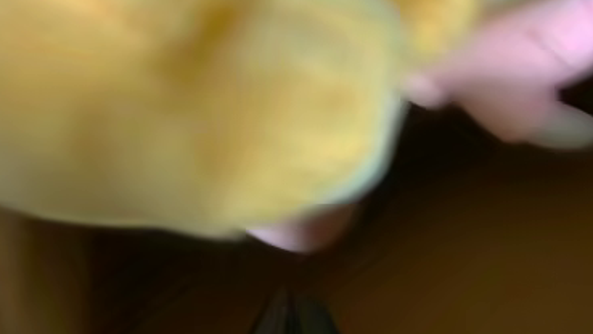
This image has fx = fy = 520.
From the viewpoint of this shot, is the spot at pixel column 555, row 214 under 52 mm away?
(A) No (B) Yes
=> A
From the viewpoint of this shot, is the spot at pixel column 513, row 312 under 160 mm away?
(A) Yes (B) No
=> A
From the viewpoint of this shot, is the spot at pixel column 545, row 329 under 200 mm away?
(A) Yes (B) No
=> A
From the viewpoint of this shot, is the spot at pixel column 555, row 172 under 200 mm away?
(A) Yes (B) No
=> A
